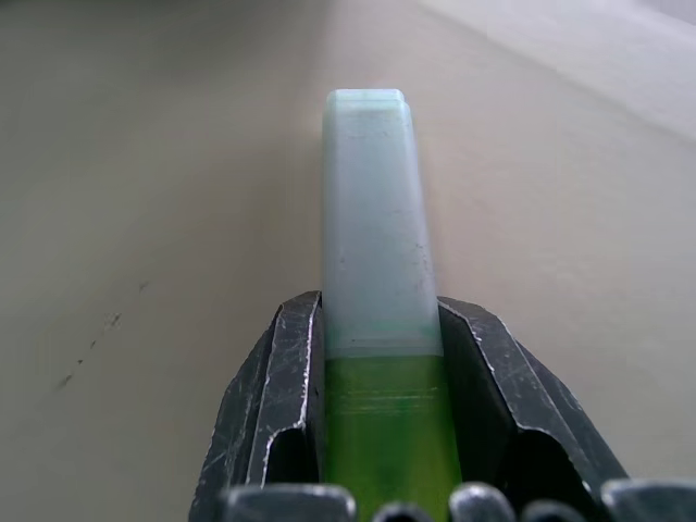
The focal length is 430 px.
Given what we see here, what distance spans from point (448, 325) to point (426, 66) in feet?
0.32

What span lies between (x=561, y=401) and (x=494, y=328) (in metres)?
0.02

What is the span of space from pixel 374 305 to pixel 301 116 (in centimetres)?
7.0

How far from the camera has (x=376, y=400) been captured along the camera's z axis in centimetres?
7.8

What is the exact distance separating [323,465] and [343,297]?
0.105ft

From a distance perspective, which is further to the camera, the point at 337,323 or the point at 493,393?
the point at 337,323

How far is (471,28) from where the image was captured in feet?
0.49

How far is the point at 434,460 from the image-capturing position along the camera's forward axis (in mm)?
75

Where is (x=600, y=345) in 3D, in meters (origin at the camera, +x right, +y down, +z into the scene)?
(0.061, 0.020, 0.100)

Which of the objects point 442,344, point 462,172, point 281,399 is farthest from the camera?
point 462,172

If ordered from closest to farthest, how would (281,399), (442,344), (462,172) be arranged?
(281,399) → (442,344) → (462,172)

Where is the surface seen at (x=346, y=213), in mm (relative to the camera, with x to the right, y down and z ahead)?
(1, -11, 98)

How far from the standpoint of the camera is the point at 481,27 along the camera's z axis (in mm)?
151

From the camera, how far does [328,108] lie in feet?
0.37

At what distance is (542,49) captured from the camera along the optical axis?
14.7cm

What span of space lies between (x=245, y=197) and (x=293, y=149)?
2.1 cm

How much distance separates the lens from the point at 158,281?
0.10m

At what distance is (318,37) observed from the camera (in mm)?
145

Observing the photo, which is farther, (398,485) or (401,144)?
(401,144)

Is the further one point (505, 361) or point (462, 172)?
point (462, 172)

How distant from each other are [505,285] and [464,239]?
16mm

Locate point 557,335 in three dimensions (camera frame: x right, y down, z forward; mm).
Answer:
(51, 18, 102)

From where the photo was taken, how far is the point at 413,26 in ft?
0.49
